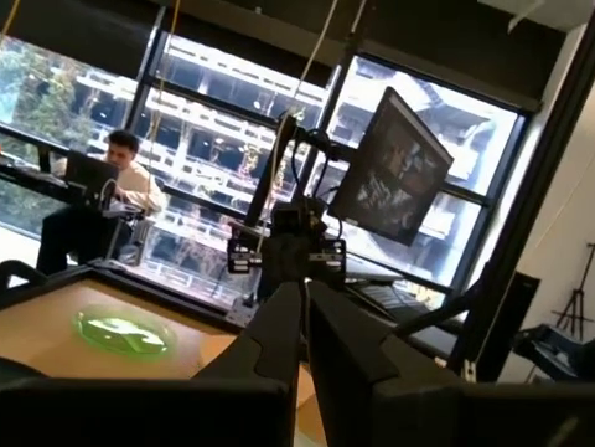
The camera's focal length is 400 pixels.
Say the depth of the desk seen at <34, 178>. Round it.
approx. 183cm
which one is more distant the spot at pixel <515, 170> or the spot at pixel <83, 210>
the spot at pixel <515, 170>
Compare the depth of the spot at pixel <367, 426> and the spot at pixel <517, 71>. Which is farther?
the spot at pixel <517, 71>
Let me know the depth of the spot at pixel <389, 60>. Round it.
approx. 304cm
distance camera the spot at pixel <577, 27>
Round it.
approx. 304cm
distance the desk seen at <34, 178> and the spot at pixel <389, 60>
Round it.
approx. 250cm
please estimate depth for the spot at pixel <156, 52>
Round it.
approx. 295cm
